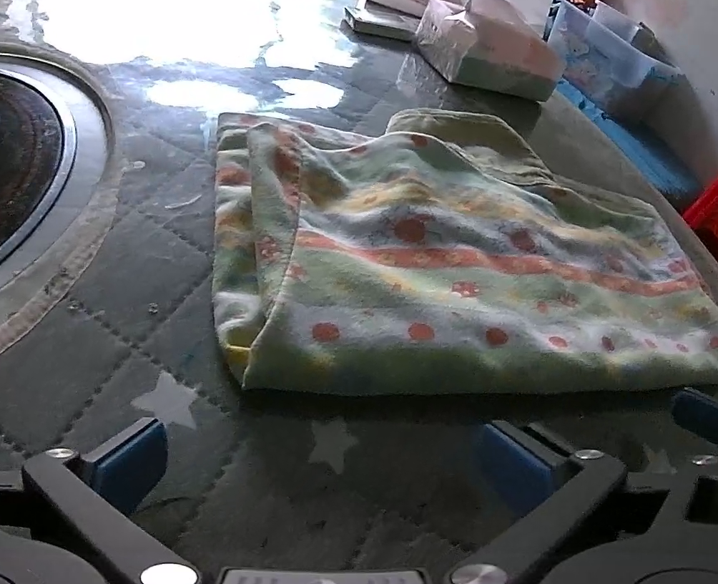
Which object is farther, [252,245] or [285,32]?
[285,32]

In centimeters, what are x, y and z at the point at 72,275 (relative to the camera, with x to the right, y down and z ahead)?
(-12.0, -0.7, 20.1)

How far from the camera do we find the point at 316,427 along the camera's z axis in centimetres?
19.1

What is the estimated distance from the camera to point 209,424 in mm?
179

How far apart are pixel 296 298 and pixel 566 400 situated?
0.139 meters

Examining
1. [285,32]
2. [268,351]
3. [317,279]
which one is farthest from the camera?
[285,32]

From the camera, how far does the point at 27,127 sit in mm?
255

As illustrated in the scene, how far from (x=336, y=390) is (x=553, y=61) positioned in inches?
16.75

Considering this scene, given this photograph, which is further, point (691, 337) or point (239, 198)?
point (691, 337)

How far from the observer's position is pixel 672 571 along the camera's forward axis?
55 millimetres

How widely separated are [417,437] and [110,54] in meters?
0.325

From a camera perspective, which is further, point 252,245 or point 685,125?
point 685,125

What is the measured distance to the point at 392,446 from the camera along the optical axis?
0.196 meters

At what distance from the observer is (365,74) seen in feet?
1.331

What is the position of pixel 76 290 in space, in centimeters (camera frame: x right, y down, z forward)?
(-11.5, -0.1, 19.6)

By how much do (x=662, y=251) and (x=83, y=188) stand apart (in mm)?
372

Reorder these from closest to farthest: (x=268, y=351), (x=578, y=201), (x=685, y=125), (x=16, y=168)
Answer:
(x=268, y=351), (x=16, y=168), (x=578, y=201), (x=685, y=125)

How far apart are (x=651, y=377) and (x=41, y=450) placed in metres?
0.280

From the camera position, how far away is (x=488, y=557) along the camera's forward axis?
2.60 inches

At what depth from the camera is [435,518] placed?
7.10 inches

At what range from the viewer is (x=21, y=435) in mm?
150

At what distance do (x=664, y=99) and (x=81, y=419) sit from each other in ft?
6.526

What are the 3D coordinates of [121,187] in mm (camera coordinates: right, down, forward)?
(-117, -53, 242)
